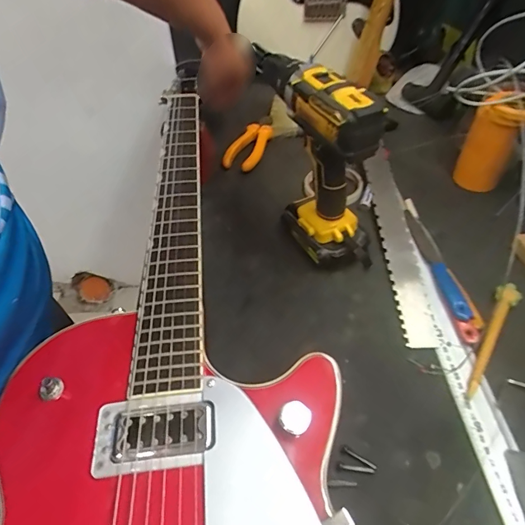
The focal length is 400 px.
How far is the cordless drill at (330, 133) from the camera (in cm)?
48.3
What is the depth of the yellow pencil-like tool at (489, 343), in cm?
41.3
